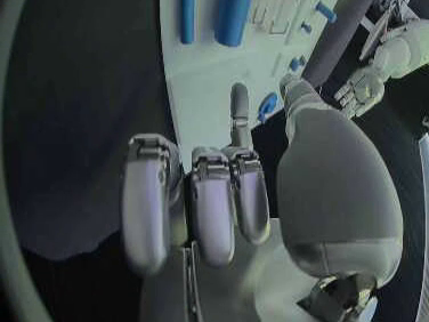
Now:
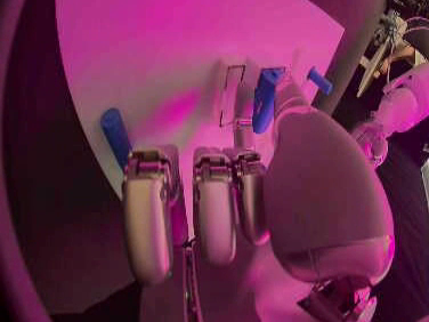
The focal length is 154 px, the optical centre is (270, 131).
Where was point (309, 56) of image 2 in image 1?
out of view
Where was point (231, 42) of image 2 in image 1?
out of view
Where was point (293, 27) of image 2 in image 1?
out of view
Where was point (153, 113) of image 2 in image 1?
out of view
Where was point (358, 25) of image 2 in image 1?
out of view
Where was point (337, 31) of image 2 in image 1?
out of view
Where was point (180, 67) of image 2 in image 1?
out of view
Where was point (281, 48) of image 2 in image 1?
out of view
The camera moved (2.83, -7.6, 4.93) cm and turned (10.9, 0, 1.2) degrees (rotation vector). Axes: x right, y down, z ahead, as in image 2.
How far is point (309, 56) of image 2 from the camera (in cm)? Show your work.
In image 1: out of view, so can't triangulate
Depth ≈ 23.1 cm
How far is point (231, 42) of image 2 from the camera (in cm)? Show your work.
In image 1: out of view, so can't triangulate
Depth ≈ 12.0 cm
